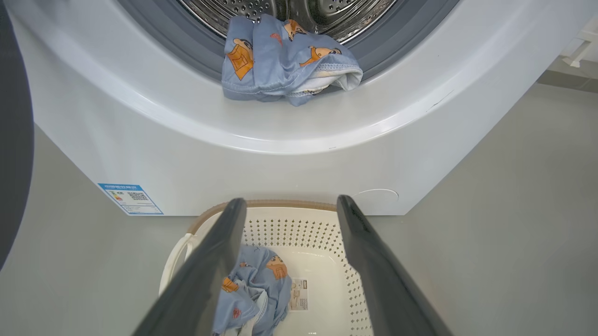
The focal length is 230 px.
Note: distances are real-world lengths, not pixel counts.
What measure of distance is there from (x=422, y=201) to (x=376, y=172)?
0.830 ft

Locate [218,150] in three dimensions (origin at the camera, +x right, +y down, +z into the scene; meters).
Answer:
(-0.105, -0.016, 0.298)

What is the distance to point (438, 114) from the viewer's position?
27.4 cm

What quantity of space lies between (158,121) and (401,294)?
28.2 cm

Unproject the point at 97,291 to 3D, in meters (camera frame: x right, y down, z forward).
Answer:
(-0.338, 0.218, 0.364)

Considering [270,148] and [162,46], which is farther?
[270,148]

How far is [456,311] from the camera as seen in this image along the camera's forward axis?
39.8cm

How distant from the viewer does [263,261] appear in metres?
0.39

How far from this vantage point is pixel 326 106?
0.28 meters

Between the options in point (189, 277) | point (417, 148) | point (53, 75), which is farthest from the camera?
point (417, 148)

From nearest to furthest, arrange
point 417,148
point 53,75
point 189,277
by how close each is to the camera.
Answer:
point 189,277, point 53,75, point 417,148

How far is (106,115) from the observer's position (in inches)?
9.46

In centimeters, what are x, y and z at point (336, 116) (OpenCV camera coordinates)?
(4.8, -5.8, 29.0)

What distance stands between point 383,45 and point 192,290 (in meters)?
0.25

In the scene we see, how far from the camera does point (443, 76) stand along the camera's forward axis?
24.9 centimetres

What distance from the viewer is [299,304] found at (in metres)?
0.39

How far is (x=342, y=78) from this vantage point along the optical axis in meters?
0.24

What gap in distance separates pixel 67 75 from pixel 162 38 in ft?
0.32

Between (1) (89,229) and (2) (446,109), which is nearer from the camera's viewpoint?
(2) (446,109)

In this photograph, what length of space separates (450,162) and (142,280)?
21.59 inches

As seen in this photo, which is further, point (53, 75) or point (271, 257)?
point (271, 257)

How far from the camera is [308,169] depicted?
0.34 meters

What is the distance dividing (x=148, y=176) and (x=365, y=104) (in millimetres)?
318
